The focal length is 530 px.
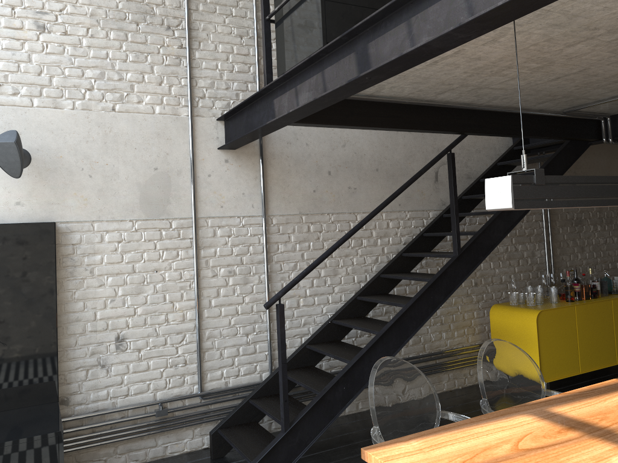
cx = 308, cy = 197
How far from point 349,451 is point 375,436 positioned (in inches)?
65.9

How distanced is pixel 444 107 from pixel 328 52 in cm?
146

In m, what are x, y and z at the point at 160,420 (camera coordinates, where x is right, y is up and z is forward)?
(-1.06, -1.60, 3.81)

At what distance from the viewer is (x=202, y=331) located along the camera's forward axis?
404 centimetres

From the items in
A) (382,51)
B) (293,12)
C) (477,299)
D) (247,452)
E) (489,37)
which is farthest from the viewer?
(477,299)

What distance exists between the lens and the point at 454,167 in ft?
13.4

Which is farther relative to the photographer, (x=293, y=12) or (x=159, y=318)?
(x=159, y=318)

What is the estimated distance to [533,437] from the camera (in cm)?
209

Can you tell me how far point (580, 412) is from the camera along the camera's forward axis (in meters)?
2.34

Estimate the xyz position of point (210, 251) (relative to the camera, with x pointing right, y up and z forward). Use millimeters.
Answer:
(-760, -418, 4113)

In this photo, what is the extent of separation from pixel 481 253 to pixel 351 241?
1113mm

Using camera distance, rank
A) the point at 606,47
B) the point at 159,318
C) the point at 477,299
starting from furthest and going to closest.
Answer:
the point at 477,299 → the point at 159,318 → the point at 606,47

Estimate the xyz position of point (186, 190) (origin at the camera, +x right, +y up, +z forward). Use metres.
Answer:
(-0.93, 0.05, 4.06)

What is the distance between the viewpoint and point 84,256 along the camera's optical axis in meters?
3.70

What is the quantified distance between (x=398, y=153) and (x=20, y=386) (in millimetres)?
3511

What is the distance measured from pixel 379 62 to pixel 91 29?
2469mm

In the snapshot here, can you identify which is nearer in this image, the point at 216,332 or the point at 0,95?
the point at 0,95

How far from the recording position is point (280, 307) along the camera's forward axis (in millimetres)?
3335

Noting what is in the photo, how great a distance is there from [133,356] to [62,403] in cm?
52

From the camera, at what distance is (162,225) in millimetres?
3957

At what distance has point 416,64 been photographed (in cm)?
222

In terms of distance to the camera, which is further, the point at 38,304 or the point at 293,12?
the point at 38,304

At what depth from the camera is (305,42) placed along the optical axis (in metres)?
3.04
